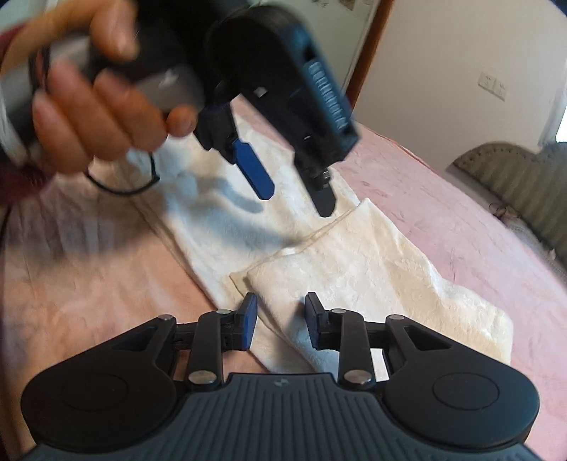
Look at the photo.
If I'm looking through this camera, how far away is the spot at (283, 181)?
27.8 cm
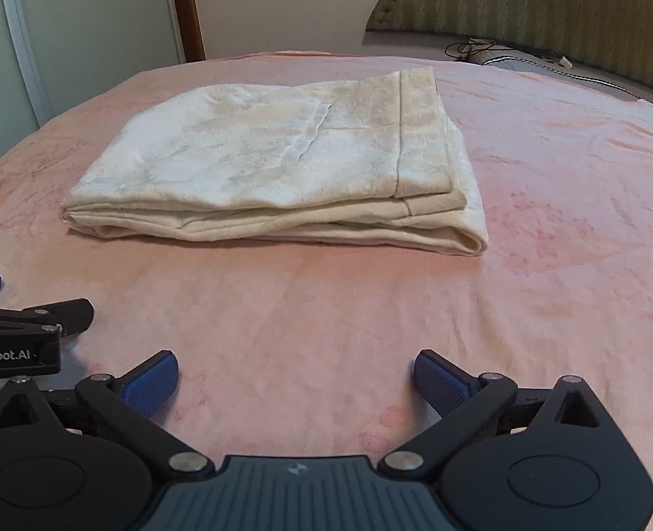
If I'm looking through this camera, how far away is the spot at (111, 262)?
20.2 cm
